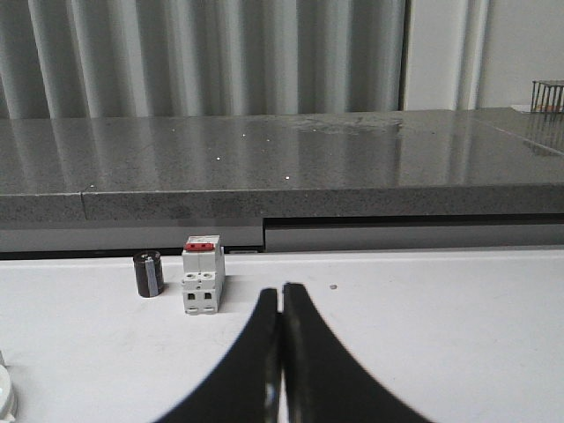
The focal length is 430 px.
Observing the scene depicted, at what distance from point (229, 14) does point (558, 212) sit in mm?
825

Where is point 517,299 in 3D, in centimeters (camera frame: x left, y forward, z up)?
(-26.1, 48.0, -10.7)

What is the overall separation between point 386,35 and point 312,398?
111.7cm

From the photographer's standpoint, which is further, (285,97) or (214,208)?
(285,97)

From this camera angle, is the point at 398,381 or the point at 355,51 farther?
the point at 355,51

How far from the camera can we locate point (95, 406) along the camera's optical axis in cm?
35.3

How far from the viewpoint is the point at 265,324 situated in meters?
0.09

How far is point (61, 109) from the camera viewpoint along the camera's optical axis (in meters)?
1.16

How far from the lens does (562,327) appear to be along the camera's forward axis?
1.418ft

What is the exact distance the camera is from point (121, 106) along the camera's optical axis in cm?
117.1

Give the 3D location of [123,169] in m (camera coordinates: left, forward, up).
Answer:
(0.231, 0.649, 0.047)

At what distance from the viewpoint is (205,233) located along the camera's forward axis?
0.59 meters

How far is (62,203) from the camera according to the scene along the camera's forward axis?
55.4 cm

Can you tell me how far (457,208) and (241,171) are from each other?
0.29 meters

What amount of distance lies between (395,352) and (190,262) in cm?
22.2

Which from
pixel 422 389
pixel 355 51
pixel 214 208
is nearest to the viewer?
pixel 422 389

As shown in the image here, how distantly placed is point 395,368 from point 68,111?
1.10 m

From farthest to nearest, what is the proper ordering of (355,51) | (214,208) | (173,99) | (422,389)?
(173,99) → (355,51) → (214,208) → (422,389)

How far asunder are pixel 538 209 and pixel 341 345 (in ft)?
1.84

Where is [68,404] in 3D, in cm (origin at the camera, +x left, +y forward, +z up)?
(17.2, 35.6, -16.5)

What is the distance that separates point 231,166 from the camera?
2.154 ft

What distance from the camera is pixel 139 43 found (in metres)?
1.07
